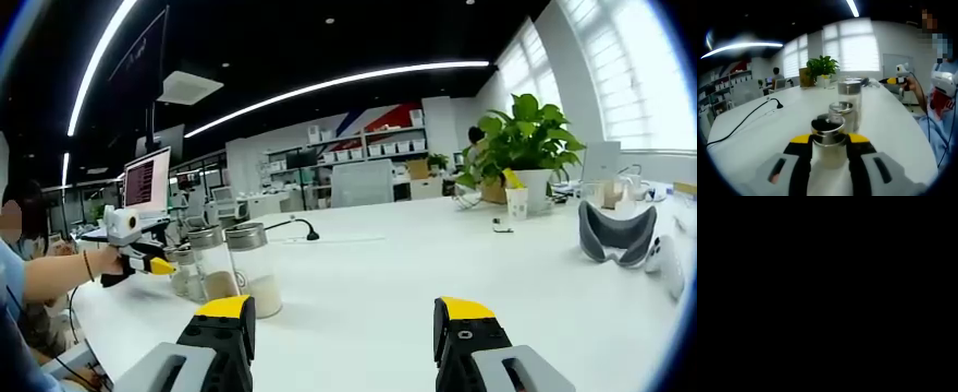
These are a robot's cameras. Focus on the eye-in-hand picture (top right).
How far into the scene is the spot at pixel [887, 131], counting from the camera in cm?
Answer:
17.0 centimeters.
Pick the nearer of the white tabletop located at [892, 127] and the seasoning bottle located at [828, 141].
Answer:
The seasoning bottle.
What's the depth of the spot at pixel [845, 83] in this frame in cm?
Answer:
17.6 centimeters.
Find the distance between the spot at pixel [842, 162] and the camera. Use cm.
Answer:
11.5 centimeters.
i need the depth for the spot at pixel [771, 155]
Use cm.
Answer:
11.9 centimeters.
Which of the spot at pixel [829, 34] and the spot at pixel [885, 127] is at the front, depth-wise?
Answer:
The spot at pixel [885, 127].
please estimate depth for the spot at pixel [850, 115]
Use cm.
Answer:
13.6 centimeters.
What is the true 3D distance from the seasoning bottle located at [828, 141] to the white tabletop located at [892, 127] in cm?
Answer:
20.7 centimeters.
